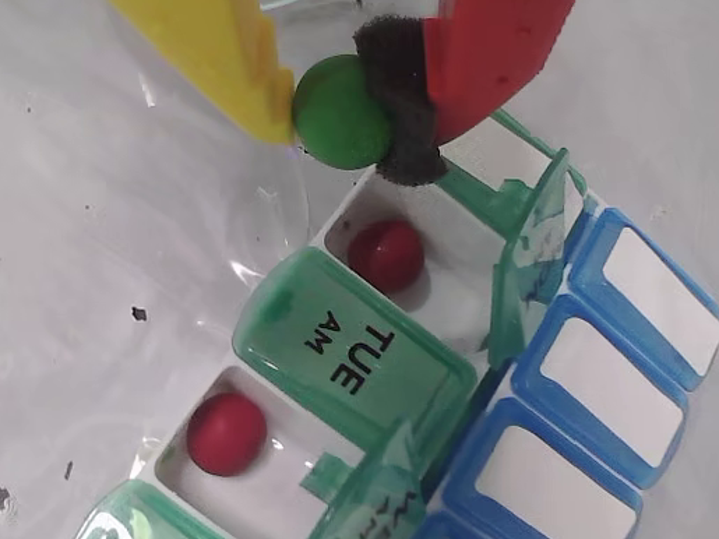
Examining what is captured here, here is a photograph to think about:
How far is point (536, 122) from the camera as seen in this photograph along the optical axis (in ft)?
0.556

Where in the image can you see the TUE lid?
(352, 356)

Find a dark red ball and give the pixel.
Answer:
(387, 256)

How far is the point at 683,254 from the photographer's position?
14.9 cm

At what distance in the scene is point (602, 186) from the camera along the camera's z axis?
0.160 meters

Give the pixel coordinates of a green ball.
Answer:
(339, 113)

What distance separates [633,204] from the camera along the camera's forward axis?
15.5 cm
